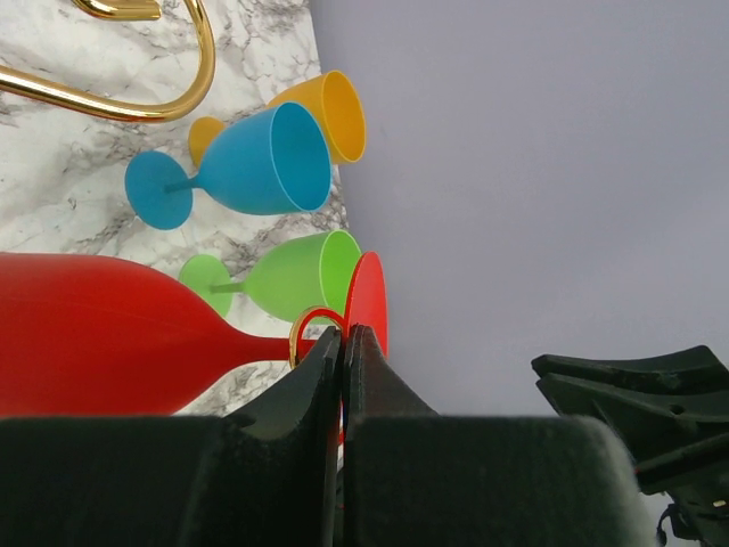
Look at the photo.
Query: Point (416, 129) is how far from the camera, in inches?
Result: Maybe 28.5 inches.
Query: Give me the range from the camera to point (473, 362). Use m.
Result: That's 0.777 metres.
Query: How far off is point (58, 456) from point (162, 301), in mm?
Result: About 148 millimetres apart.
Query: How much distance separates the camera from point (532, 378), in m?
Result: It's roughly 0.737 metres from the lens.
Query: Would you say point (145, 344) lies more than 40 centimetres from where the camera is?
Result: No
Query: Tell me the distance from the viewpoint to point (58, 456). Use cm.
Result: Close to 3.1 centimetres.
